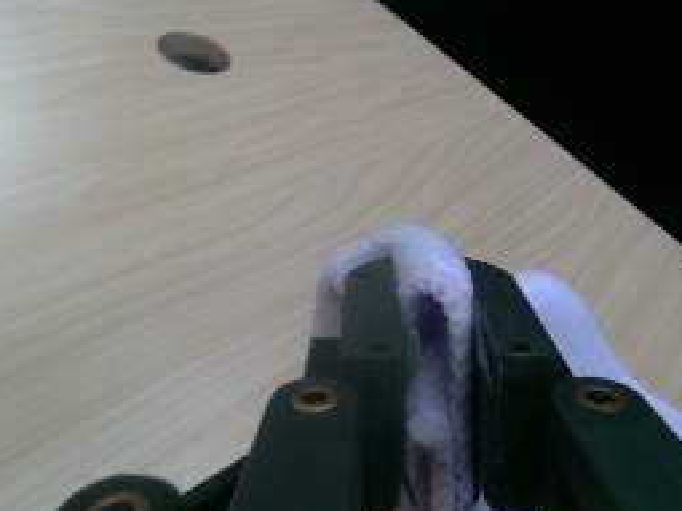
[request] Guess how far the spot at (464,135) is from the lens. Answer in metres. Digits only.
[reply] 0.470
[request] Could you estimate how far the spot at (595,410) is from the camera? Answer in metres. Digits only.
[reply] 0.066
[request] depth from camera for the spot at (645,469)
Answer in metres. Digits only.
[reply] 0.056
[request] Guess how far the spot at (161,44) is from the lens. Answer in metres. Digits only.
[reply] 0.404
